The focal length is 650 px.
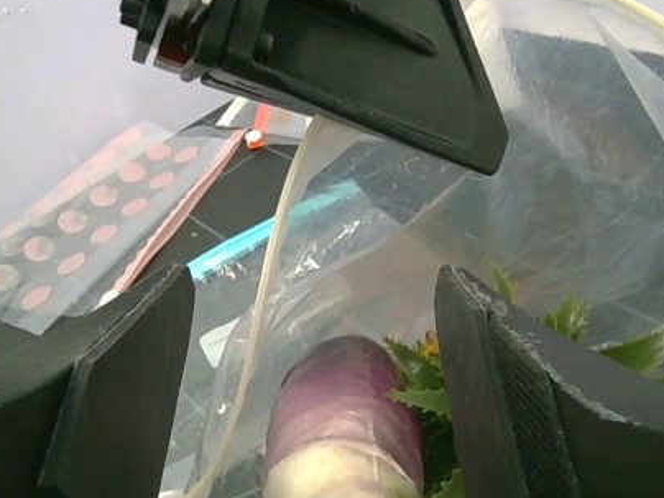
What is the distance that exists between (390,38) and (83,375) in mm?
104

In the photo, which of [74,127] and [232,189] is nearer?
[232,189]

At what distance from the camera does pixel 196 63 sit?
12.8cm

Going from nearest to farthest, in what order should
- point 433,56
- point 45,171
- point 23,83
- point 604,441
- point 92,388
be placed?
point 604,441 < point 92,388 < point 433,56 < point 23,83 < point 45,171

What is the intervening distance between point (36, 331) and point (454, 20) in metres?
0.443

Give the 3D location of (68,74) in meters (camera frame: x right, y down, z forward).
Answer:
(-0.271, -0.179, 0.644)

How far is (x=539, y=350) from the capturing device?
93 millimetres

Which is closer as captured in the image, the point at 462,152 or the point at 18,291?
the point at 462,152

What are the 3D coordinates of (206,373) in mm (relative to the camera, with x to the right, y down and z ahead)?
(-82, 81, 422)

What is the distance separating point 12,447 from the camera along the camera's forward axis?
70mm

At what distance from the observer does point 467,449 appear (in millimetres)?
119

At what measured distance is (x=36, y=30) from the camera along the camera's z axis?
1.993ft

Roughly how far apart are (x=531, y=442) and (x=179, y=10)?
95 millimetres

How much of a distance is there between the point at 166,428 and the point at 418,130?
9.0cm

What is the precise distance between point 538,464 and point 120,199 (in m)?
0.570

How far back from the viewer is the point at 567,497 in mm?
74

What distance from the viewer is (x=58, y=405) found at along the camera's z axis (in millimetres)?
82

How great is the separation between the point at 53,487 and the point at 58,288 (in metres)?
0.488

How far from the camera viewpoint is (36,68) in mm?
622

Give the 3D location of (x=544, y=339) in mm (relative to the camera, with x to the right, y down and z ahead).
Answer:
(32, 14, 100)

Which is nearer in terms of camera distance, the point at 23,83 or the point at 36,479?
the point at 36,479

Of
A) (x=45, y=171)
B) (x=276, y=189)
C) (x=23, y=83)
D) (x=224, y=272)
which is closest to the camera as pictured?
(x=224, y=272)

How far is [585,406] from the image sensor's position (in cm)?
7.0
